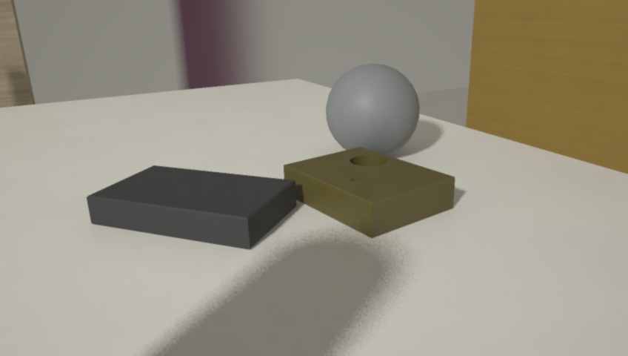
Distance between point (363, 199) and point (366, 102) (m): 0.105
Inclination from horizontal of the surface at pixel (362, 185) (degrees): 1
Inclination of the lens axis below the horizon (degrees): 19
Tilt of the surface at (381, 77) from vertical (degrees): 54
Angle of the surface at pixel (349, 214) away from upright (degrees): 0
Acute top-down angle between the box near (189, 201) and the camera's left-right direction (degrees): 21
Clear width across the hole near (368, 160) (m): 0.022
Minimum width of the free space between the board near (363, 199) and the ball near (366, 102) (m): 0.010
